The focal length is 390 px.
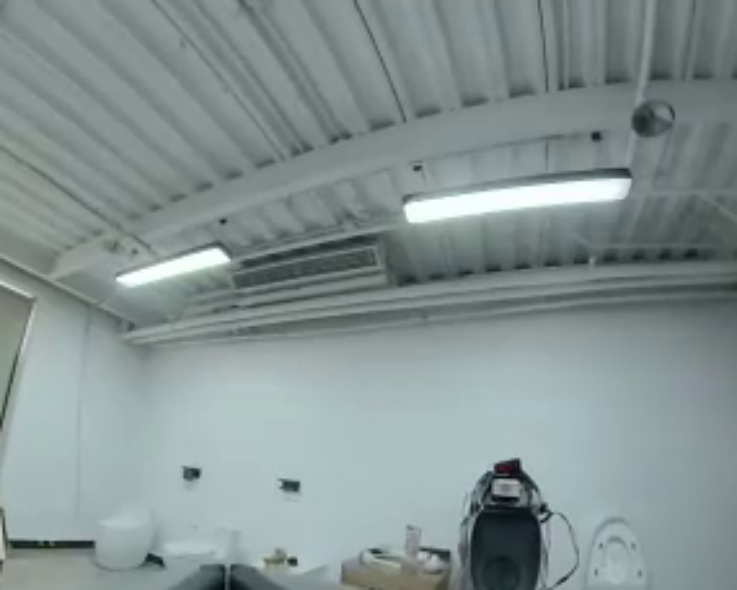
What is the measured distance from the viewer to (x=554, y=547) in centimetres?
250.8

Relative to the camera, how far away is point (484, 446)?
297.8cm

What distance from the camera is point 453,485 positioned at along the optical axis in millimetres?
2902

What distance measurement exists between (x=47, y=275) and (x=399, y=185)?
3381 mm

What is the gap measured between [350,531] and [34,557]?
9.968 ft

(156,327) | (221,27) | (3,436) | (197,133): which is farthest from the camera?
(156,327)

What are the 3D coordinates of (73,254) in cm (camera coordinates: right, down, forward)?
(-271.0, -50.6, 302.8)

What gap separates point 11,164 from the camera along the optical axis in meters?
2.039

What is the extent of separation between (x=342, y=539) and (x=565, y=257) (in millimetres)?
2956

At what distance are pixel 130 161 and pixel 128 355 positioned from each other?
291.8cm

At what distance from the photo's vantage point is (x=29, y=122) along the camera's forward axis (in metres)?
1.804

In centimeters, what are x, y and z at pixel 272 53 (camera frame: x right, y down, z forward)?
(-38.1, -117.9, 177.6)

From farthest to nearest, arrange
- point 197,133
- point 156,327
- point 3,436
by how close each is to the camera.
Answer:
point 156,327
point 3,436
point 197,133

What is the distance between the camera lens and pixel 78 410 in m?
3.371

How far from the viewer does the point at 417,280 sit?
149.58 inches

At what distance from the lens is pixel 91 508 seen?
3181mm

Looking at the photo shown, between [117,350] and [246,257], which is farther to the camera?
[117,350]

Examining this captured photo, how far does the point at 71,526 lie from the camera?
9.447 ft

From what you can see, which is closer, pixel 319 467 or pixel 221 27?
pixel 221 27

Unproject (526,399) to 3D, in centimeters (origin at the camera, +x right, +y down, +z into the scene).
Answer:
(124.4, 75.7, 305.6)

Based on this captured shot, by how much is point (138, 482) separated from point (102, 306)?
2.181 meters

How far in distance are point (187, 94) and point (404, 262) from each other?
7.177 ft
